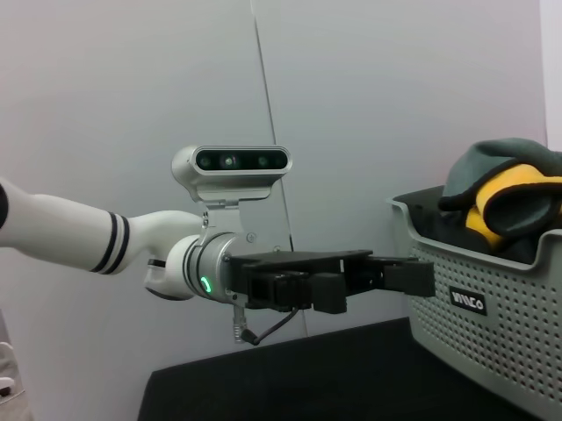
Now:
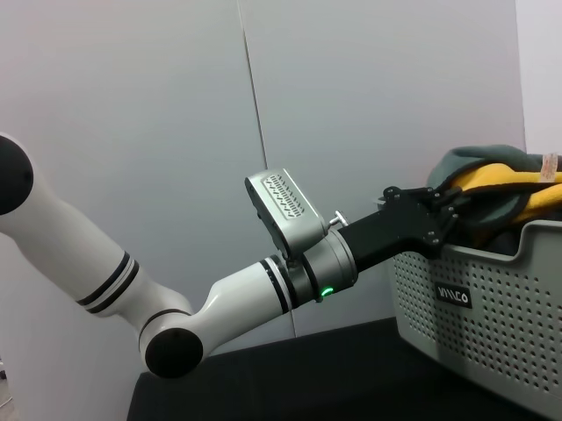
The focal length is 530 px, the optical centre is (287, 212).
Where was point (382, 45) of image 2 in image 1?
[398, 39]
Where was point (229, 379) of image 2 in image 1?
[239, 379]
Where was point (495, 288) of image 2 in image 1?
[511, 297]
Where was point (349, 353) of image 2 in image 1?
[361, 355]
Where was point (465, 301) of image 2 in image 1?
[480, 307]
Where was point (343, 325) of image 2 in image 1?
[356, 325]
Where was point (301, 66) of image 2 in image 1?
[315, 61]
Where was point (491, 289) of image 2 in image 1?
[507, 297]
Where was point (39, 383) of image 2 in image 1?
[52, 379]
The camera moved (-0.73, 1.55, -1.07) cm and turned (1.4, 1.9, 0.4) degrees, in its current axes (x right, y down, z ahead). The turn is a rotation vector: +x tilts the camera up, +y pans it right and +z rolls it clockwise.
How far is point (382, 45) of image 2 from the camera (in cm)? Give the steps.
Match in image 1: (398, 39)
Lens distortion: small
With the camera's turn undone = (398, 39) rotated by (-1.4, -1.9, -0.4) degrees = (378, 54)
Shift in y = 54 - 45 = 9 px, too small to triangulate
Depth by eye ≈ 72.7 cm
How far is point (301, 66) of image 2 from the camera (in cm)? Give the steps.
Match in image 1: (315, 61)
Lens distortion: small
With the camera's turn undone = (315, 61) rotated by (-1.4, -1.9, -0.4) degrees = (296, 75)
Shift in y = 75 - 66 = 9 px, too small to triangulate
Depth by eye ≈ 71.0 cm
